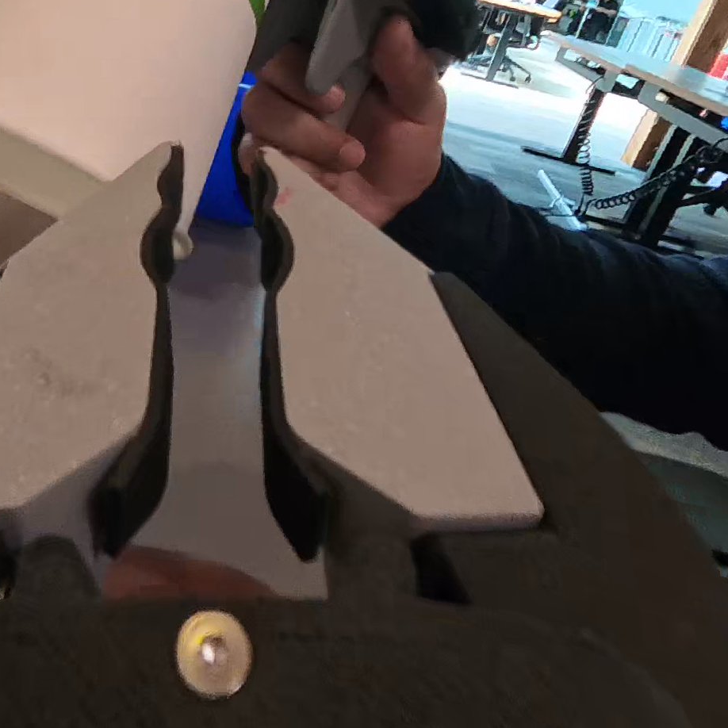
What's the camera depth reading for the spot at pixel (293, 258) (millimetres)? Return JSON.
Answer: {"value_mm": 97}
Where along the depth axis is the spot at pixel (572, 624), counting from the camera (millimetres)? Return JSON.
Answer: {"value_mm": 68}
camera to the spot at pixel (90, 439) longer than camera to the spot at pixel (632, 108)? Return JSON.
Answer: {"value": false}
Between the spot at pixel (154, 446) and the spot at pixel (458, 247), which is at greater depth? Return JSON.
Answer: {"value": "spot at pixel (458, 247)"}
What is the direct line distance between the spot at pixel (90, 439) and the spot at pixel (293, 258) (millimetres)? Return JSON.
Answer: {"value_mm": 42}
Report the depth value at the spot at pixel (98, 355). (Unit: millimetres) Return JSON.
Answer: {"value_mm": 78}
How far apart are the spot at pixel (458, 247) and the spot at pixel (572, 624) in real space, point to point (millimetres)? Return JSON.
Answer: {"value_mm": 295}
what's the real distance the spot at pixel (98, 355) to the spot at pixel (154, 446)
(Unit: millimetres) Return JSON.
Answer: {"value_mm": 14}
